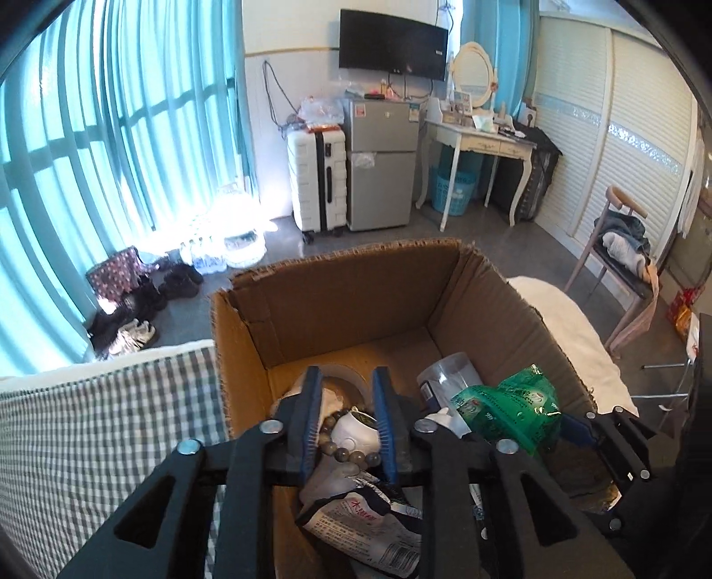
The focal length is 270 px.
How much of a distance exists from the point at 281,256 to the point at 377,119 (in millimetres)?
902

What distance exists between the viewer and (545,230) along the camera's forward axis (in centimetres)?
179.5

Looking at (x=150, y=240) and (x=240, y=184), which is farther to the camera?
(x=150, y=240)

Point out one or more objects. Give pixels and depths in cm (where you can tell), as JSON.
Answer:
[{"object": "open box", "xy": [356, 303], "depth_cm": 25.7}, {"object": "clear plastic cup", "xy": [450, 374]}, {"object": "crinkled foil pouch", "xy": [370, 521], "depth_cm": 14.1}, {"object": "small white jar", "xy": [356, 434], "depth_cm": 19.0}, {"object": "checked cloth", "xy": [111, 423]}]

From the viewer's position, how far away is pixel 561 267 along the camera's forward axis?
146.5 cm

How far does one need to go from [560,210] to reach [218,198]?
238.5 cm

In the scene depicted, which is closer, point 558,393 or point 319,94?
point 558,393

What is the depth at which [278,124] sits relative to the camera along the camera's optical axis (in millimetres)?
1356

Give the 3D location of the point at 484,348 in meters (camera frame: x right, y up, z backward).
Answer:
(0.136, -0.041, -0.242)

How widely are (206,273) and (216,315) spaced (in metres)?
1.356

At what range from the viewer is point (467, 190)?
1.661m

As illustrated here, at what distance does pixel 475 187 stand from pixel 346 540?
2.383m

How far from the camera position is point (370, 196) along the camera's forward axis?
1.448 metres

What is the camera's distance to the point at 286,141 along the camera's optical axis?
4.676 feet

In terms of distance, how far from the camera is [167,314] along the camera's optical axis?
114.1cm

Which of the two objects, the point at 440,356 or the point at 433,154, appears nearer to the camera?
the point at 440,356

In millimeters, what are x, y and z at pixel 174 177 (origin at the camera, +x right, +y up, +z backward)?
(-1122, 838, -1407)

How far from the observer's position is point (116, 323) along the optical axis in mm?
1015
